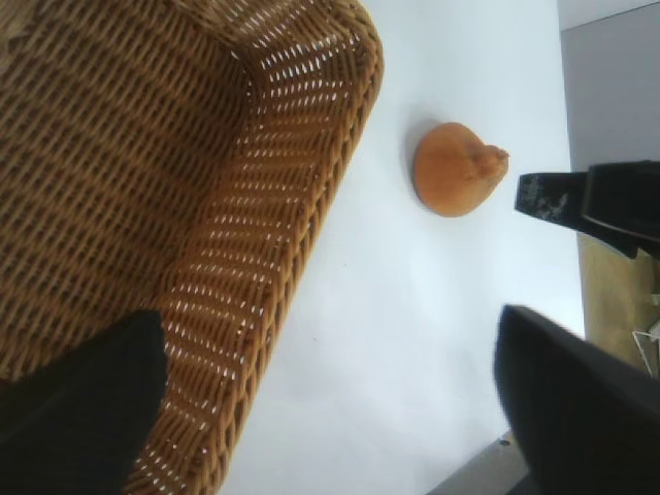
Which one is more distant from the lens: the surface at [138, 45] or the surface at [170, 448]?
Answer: the surface at [138, 45]
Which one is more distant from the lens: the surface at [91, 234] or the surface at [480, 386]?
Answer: the surface at [480, 386]
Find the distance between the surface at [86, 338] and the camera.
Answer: 0.272 m
